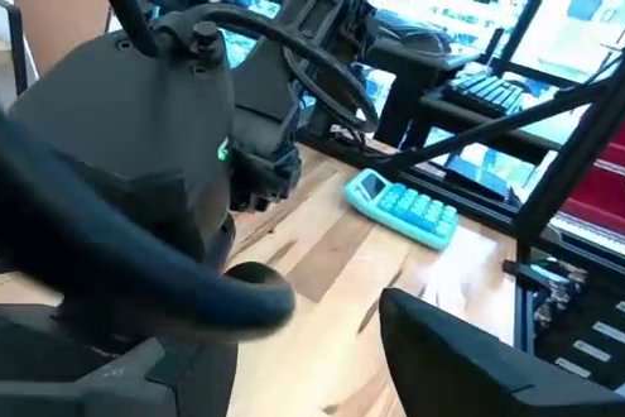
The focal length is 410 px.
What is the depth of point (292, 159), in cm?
24.2
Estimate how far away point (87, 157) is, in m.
0.116
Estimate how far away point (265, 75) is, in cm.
26.2
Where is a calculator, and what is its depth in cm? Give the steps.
Position in the image: (417, 215)
Edge pixels: (348, 184), (453, 232)
Span in the image = sqrt((453 - 348)**2 + (232 - 184)**2) = 115 px
Physical span ~ 15.4 cm
Distance from the camera = focal length * physical span / span in the image = 410 * 15.4 / 115 = 54.9 cm
